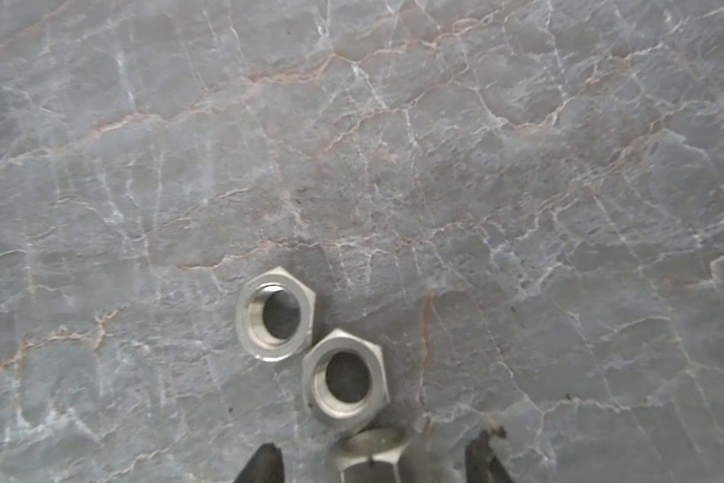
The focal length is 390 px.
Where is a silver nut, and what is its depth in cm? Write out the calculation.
Position in the image: (268, 345)
Endpoints: (235, 311), (315, 316)
Apparent span = √((315 − 235)² + (316 − 311)²) = 80 px
Actual span ≈ 2.5 cm
Distance from the camera = focal length × actual span ÷ apparent span = 390 × 2.5 ÷ 80 = 12.2 cm
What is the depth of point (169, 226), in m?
0.14
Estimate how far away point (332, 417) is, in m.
0.11
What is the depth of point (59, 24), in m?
0.16
